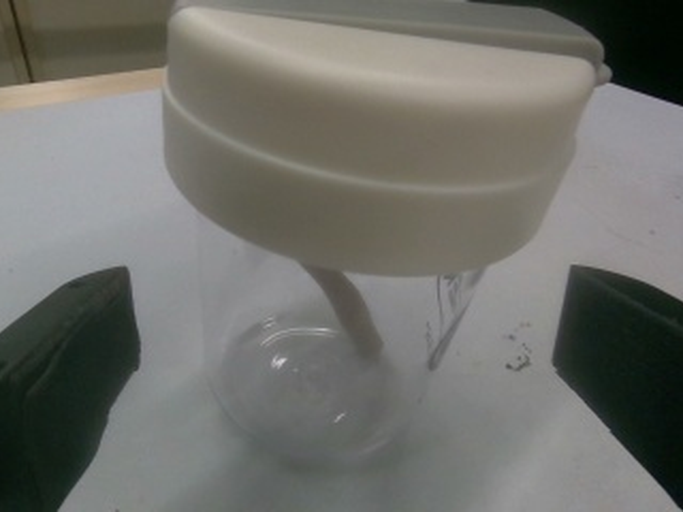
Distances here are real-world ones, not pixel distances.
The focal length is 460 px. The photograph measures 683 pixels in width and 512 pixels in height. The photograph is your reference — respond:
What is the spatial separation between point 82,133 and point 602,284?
0.284 m

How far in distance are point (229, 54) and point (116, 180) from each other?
19.7 centimetres

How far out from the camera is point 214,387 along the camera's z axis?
15.3cm

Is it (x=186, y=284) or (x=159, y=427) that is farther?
(x=186, y=284)

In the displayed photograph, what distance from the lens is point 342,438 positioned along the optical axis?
0.147 m

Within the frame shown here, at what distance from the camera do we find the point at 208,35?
0.228 feet

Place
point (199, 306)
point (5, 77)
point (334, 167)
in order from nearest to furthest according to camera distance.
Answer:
point (334, 167) < point (199, 306) < point (5, 77)

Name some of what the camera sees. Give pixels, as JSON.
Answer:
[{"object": "jar", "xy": [348, 265]}]

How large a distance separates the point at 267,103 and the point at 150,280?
0.139 meters

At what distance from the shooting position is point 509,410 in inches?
6.57

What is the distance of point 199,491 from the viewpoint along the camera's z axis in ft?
0.415

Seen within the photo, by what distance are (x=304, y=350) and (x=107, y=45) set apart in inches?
57.15

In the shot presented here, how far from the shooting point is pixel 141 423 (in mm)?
138

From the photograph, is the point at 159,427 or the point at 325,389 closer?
the point at 159,427

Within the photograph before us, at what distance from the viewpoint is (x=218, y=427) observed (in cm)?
14.2

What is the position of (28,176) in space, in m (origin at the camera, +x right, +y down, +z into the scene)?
(-0.162, -0.042, 0.225)

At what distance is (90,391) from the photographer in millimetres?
72

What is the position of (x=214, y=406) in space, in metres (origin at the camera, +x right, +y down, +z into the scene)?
(-0.041, 0.049, 0.147)
